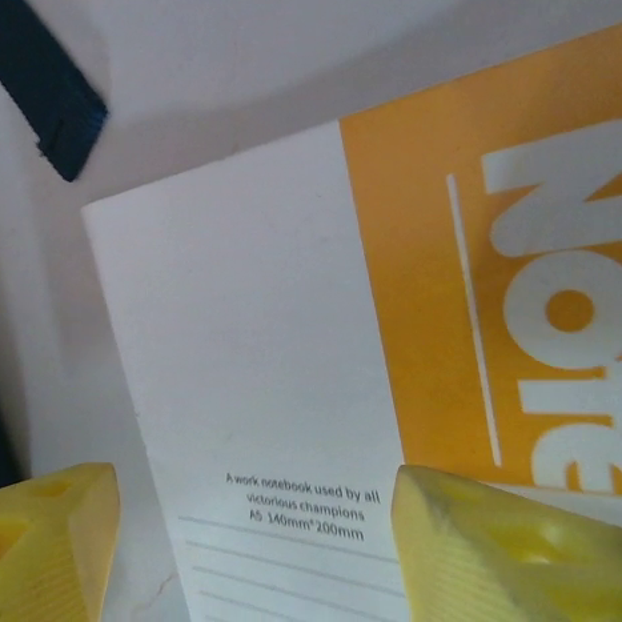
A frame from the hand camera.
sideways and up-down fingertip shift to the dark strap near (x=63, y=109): Left: 0.051 meters, up: 0.057 meters
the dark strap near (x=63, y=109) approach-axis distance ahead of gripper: 0.075 meters
